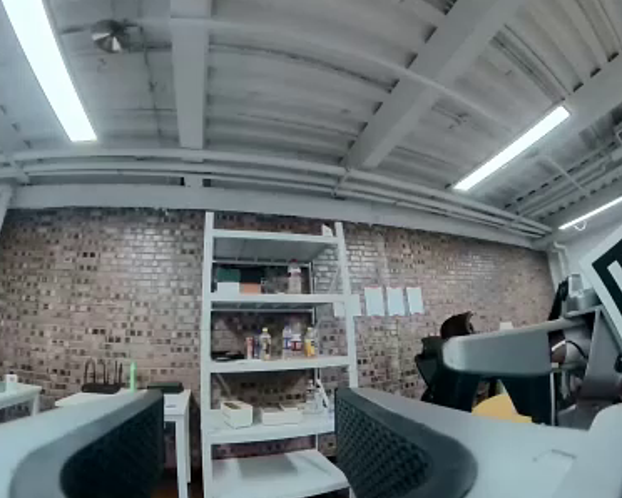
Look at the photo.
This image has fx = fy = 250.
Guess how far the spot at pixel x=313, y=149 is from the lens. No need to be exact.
2.5 m.
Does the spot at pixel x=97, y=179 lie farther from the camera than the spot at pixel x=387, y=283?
No.
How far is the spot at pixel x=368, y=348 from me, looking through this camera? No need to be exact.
2.4 m.
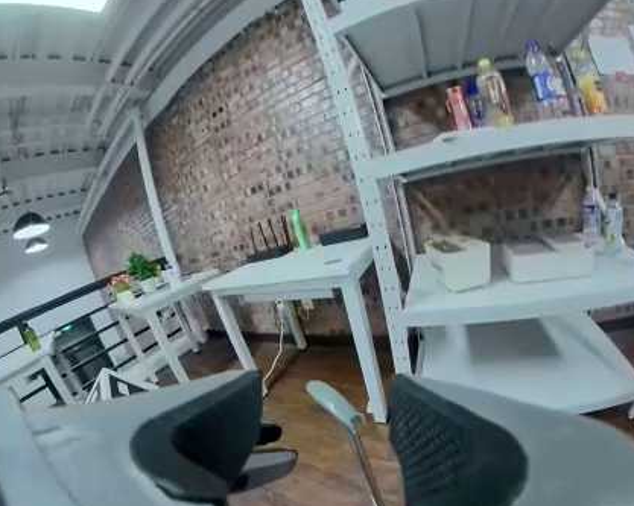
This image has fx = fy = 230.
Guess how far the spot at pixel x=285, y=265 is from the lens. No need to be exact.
1.0 m.
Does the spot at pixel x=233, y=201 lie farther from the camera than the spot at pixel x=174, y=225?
No.
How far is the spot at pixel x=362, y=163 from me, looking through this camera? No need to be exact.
0.5 m.
